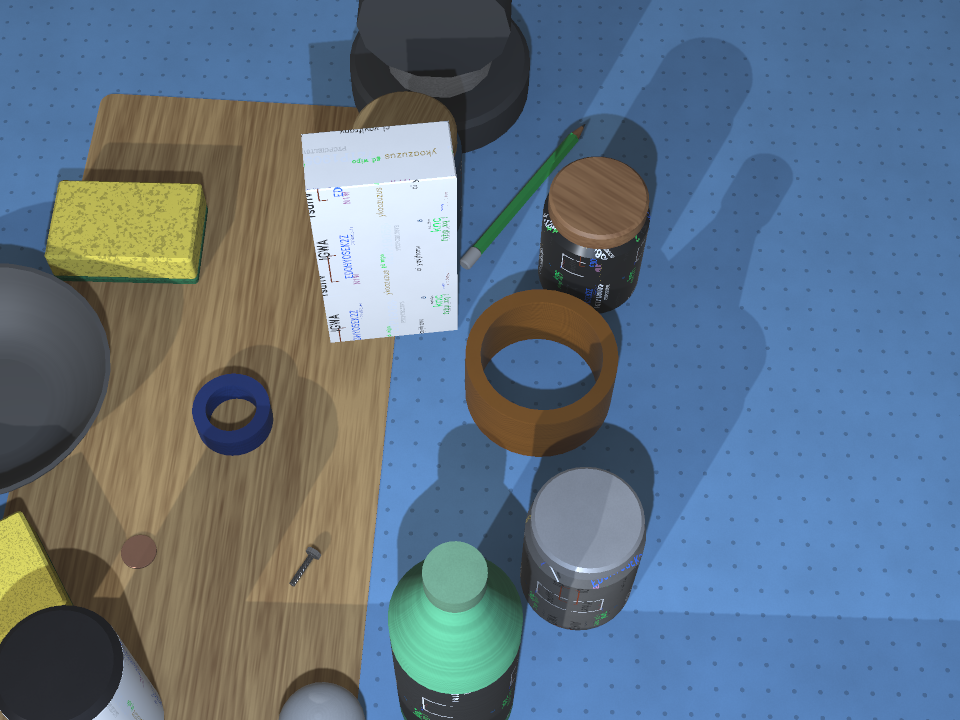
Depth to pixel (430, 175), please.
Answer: Around 0.802 m.
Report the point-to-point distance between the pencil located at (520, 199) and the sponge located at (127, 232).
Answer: ~0.265 m
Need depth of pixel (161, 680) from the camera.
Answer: It's about 0.842 m away.
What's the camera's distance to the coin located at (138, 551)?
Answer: Depth: 0.878 m.
